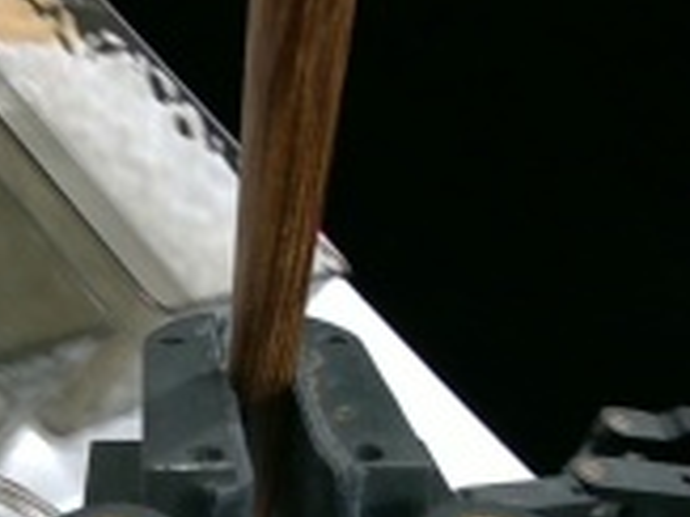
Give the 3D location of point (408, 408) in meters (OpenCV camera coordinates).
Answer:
(0.034, 0.087, 0.541)

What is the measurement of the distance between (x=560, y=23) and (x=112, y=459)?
107.5 centimetres

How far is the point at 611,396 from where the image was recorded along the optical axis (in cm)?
111.3

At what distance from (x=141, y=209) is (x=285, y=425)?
404 millimetres

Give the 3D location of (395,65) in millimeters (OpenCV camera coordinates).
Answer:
(55, -233, 1171)

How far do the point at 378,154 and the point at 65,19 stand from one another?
2.354ft

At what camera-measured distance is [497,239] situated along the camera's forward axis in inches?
44.94

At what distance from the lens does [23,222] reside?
302mm

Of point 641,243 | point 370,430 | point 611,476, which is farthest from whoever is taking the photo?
point 641,243

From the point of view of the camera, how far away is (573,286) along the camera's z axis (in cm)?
111.5

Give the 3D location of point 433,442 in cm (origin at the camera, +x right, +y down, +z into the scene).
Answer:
(4.8, 10.5, 53.1)

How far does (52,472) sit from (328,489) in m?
0.273

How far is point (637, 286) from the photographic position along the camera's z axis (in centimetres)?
109.1

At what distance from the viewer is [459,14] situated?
113.7 cm

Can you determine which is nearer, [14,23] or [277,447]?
[277,447]

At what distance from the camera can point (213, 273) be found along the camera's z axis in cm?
46.9

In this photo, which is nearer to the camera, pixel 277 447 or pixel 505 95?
pixel 277 447

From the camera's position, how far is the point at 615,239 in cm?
109.3

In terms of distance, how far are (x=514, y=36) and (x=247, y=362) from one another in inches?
42.31

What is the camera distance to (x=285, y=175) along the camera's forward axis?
0.081 metres

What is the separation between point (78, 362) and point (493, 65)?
0.922 m

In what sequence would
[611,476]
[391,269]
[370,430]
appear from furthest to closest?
1. [391,269]
2. [611,476]
3. [370,430]

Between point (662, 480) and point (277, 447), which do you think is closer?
point (277, 447)
